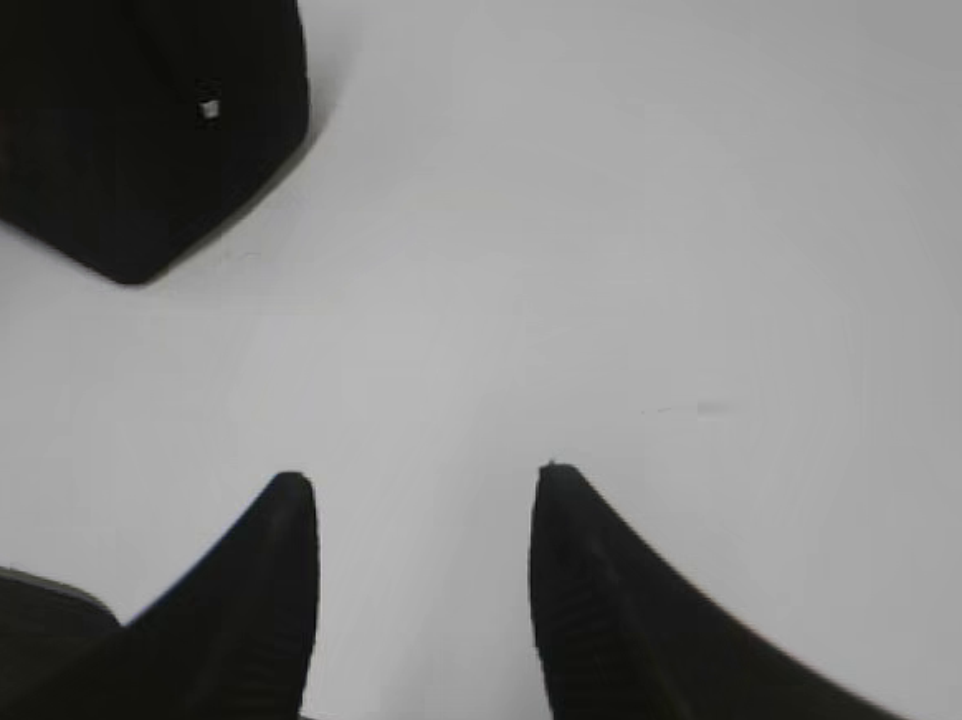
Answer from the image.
Q: how much do i slide the jaws over and up or down so they're lined up on the black bag located at (114, 123)
A: 4.7 inches to the left; 1.0 inches up.
Q: how much further forward from the gripper tips to the black bag located at (114, 123)
A: 9.5 inches.
